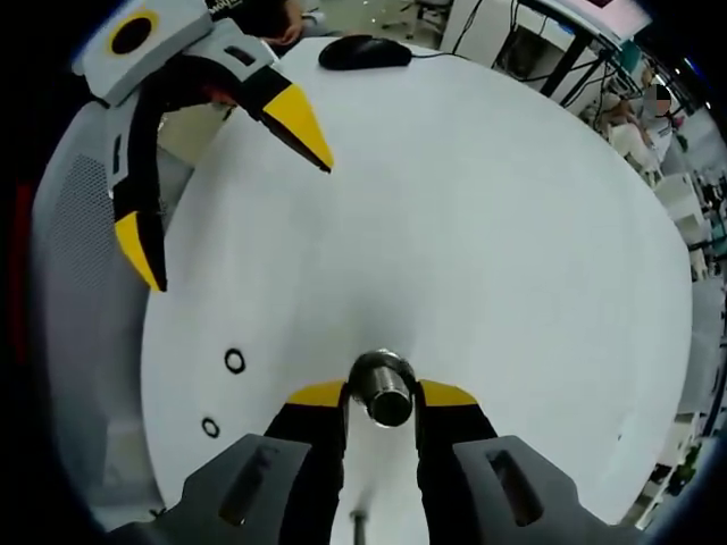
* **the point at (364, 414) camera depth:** 0.146m.
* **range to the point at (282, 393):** 0.147m.
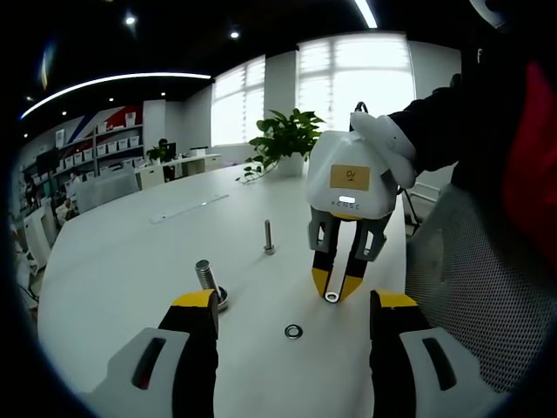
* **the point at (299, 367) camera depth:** 0.131m.
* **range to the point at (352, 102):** 2.268m.
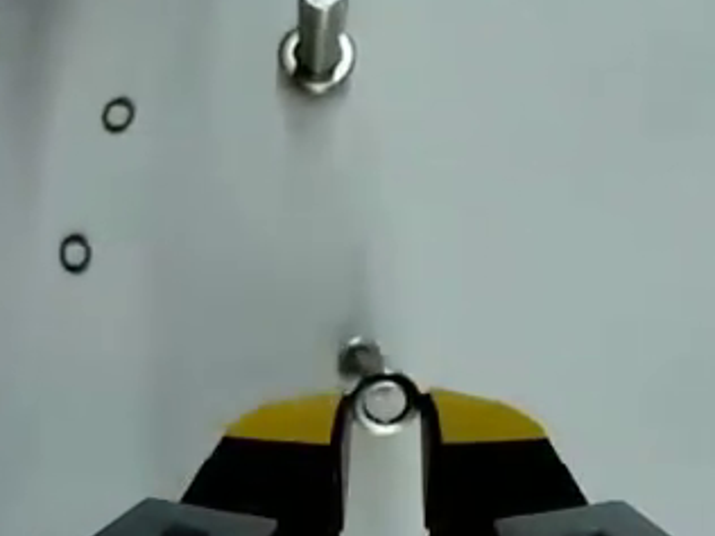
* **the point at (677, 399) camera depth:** 0.235m.
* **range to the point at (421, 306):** 0.222m.
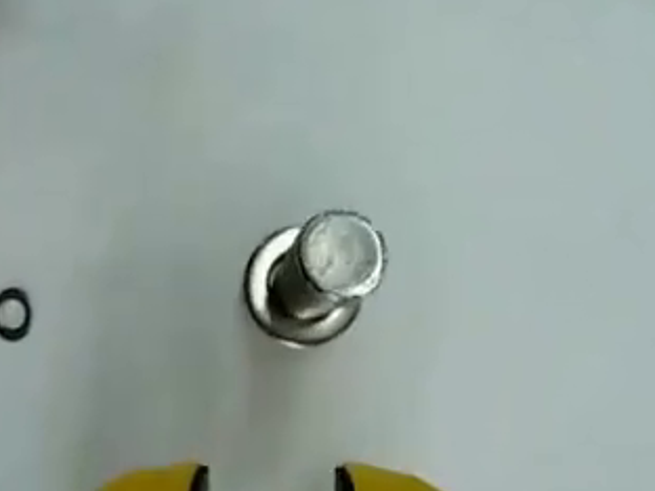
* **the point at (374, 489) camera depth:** 0.090m.
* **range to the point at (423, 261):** 0.159m.
